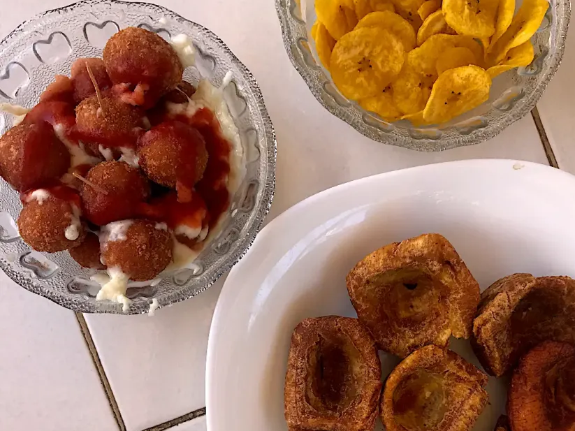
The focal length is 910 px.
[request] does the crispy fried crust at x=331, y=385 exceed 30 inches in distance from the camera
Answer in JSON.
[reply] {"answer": false}
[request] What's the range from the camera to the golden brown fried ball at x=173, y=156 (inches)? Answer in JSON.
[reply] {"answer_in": 16.5}
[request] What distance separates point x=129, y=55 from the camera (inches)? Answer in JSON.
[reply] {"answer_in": 16.7}
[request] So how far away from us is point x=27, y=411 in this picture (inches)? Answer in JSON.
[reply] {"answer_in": 20.6}
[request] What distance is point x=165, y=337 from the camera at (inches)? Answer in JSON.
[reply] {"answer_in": 20.3}
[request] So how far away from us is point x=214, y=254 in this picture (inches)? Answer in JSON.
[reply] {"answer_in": 18.5}
